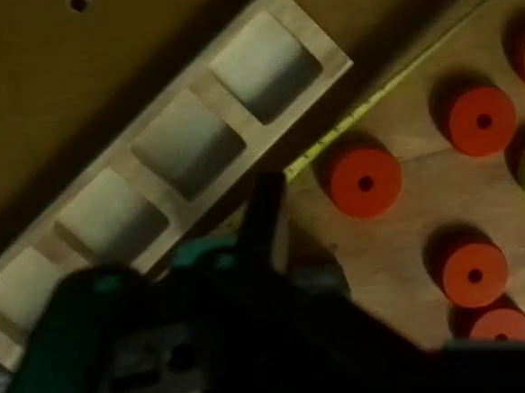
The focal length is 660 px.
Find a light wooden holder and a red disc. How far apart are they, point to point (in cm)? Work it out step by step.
Light wooden holder: pixel (241, 93), depth: about 31.8 cm
Red disc: pixel (481, 116), depth: about 33.3 cm
Gap across the image: about 11.9 cm
Depth gap = 33.3 - 31.8 = 1.5 cm
Straight-line distance = sqrt(gap across the image^2 + depth gap^2) = sqrt(11.9^2 + 1.5^2) = 12.0 cm
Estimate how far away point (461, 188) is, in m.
0.344
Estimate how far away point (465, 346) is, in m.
0.093
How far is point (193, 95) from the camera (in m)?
0.311
